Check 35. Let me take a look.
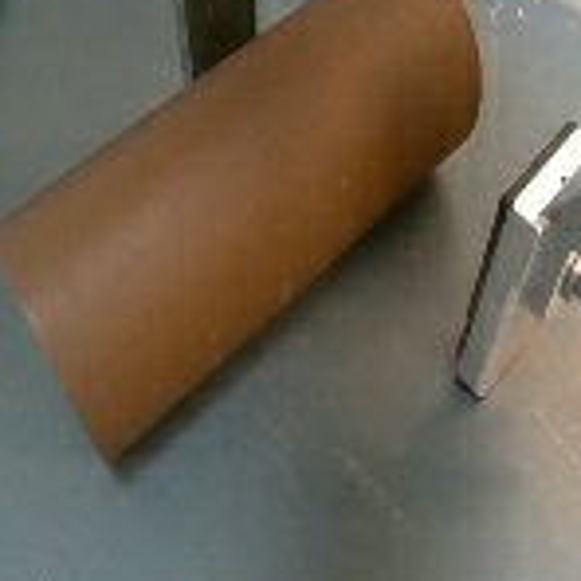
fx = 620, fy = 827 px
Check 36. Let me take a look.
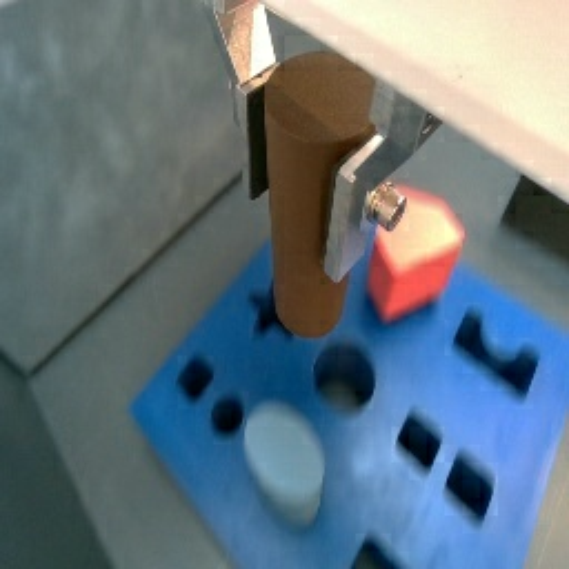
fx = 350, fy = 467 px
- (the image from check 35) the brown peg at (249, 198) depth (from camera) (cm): 11.4
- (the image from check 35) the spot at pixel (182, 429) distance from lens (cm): 13.1
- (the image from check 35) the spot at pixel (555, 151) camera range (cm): 11.4
